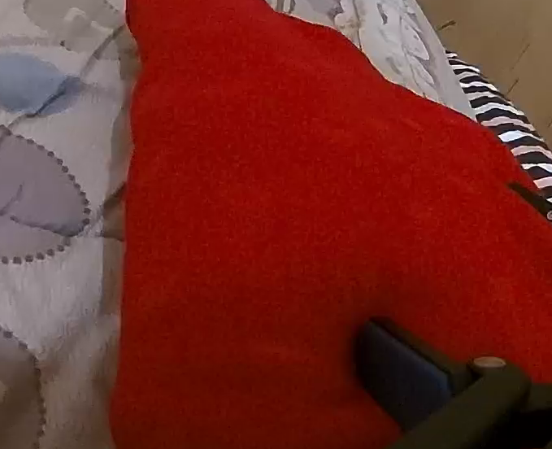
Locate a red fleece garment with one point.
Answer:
(287, 176)

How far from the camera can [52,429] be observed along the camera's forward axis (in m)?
0.155

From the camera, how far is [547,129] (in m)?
0.964

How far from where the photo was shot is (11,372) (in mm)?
157

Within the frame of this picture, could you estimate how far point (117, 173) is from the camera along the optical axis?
0.751 feet

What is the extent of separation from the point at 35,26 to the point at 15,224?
0.408 feet

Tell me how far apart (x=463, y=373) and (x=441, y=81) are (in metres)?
0.512

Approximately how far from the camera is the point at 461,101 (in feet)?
1.953

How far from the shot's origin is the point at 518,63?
3.447 feet

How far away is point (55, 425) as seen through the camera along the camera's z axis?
156mm

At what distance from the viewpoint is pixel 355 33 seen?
1.706ft

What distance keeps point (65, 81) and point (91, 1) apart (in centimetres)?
8.7

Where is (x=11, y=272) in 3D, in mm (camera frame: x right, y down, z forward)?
(-82, 16, 177)

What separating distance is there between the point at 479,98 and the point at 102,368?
0.681 metres

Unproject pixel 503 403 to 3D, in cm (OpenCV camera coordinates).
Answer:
(3.7, 2.8, 8.9)
